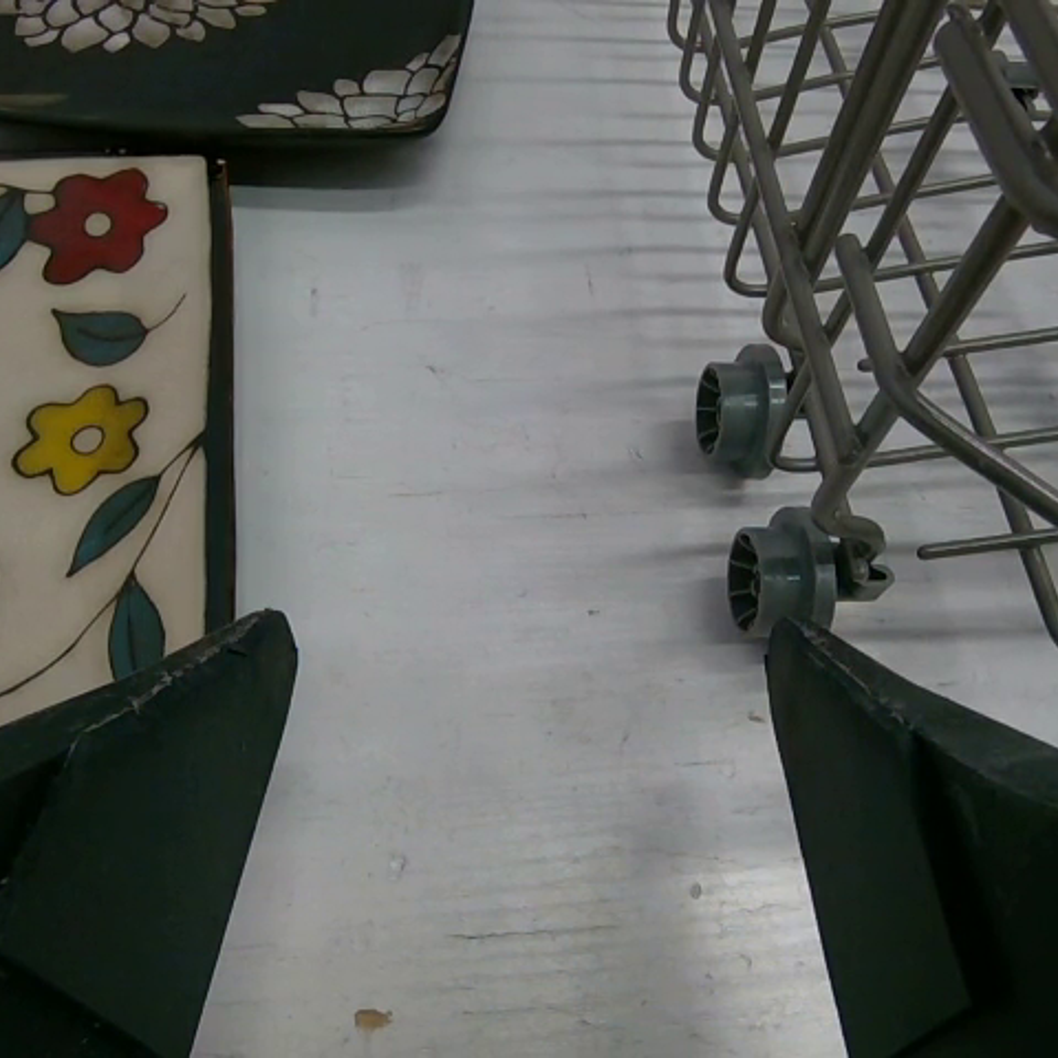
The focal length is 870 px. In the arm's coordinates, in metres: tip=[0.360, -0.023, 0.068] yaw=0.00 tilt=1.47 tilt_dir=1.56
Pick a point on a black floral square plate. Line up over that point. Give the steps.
Black floral square plate: pixel (203, 71)
Where the gripper would land: (509, 753)
Error right in the picture ≈ -0.121 m
Error up in the picture ≈ 0.241 m
Picture right, in the arm's axes = (cos(yaw), sin(yaw)) = (cos(0.00), sin(0.00)) = (1.000, 0.000)
Picture up, in the arm's axes = (-sin(yaw), cos(yaw)) = (0.000, 1.000)
Move = error right × picture right + error up × picture up = -0.121 × (1.000, 0.000) + 0.241 × (0.000, 1.000) = (-0.121, 0.241) m
New position = tip + move = (0.360, -0.023) + (-0.121, 0.241) = (0.239, 0.218) m
Length of the move = √((-0.121)² + 0.241²) = 0.270 m
Lined up already (within 0.02 m)? 0.270 ≥ 0.02, so no
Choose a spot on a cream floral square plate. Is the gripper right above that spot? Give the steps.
Cream floral square plate: pixel (51, 494)
Where the gripper would land: (509, 753)
Error right in the picture ≈ -0.117 m
Error up in the picture ≈ 0.057 m
Picture right, in the arm's axes = (cos(yaw), sin(yaw)) = (cos(0.00), sin(0.00)) = (1.000, 0.000)
Picture up, in the arm's axes = (-sin(yaw), cos(yaw)) = (0.000, 1.000)
Move = error right × picture right + error up × picture up = -0.117 × (1.000, 0.000) + 0.057 × (0.000, 1.000) = (-0.117, 0.057) m
New position = tip + move = (0.360, -0.023) + (-0.117, 0.057) = (0.243, 0.034) m
Length of the move = √((-0.117)² + 0.057²) = 0.130 m
Lined up (within 0.02 m)? 0.130 ≥ 0.02, so no
